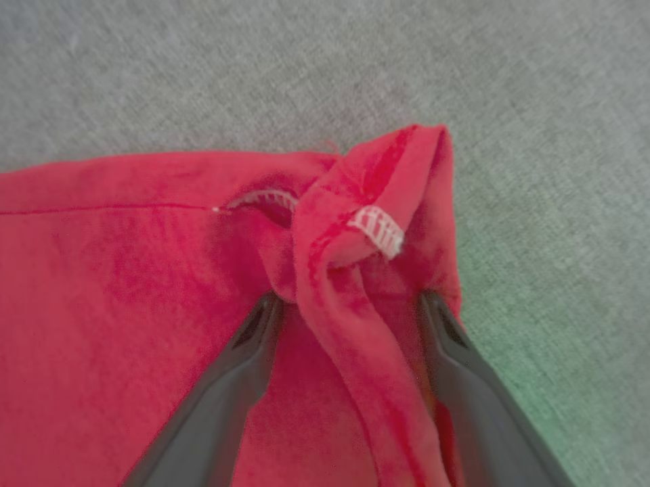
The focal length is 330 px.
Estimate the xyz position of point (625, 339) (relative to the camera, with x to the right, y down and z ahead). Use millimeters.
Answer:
(98, 31, 104)

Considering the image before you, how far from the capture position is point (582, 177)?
103 mm

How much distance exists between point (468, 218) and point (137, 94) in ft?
0.326

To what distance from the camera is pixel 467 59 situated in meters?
0.100

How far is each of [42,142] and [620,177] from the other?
0.574 feet

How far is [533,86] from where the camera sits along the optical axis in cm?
10.2

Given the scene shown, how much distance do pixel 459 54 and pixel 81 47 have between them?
0.107 metres

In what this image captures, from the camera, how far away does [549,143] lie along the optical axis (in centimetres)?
10.2

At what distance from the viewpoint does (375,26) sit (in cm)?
9.7

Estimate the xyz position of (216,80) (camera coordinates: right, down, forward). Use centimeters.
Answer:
(-3.0, -4.5, 9.4)

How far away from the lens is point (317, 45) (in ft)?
0.314

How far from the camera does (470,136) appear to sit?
100 mm

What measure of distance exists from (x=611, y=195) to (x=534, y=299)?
4.4 cm

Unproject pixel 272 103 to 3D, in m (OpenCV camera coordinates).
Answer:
(-0.015, -0.039, 0.095)

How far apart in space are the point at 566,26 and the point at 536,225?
0.067 metres

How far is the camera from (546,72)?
0.103 metres

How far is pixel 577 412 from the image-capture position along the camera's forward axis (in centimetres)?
10.3

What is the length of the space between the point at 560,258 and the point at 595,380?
42mm
